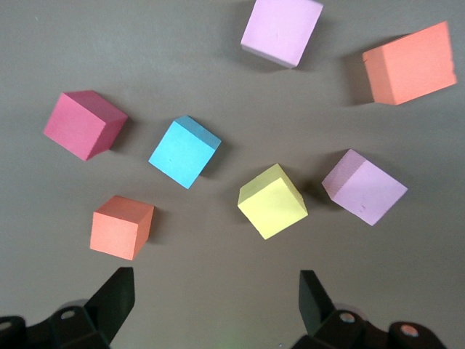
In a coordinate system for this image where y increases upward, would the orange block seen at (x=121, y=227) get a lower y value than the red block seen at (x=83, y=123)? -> yes
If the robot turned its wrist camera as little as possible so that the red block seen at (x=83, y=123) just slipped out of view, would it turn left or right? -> right
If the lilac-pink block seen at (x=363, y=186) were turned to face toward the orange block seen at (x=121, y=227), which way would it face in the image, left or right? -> left
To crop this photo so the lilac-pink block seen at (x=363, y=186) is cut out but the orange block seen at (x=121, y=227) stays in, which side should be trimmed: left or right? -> right
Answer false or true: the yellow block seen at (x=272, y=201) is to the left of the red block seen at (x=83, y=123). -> false
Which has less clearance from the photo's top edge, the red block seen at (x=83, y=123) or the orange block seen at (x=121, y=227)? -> the red block
